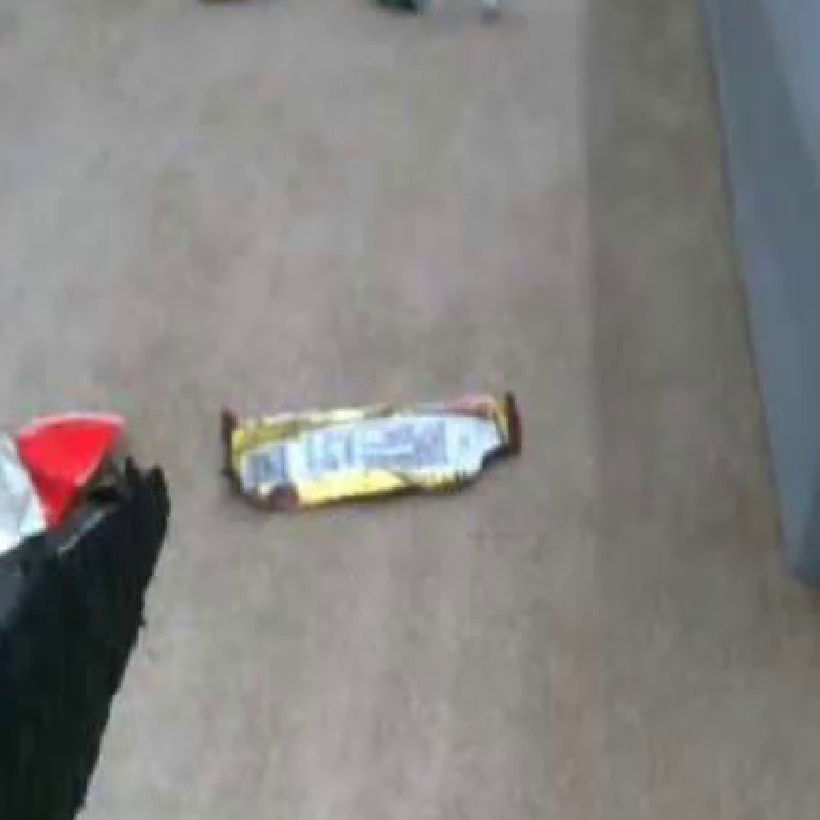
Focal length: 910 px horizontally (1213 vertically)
The longest measurement of the yellow wrapper at (292, 462) is around 20.4 cm.
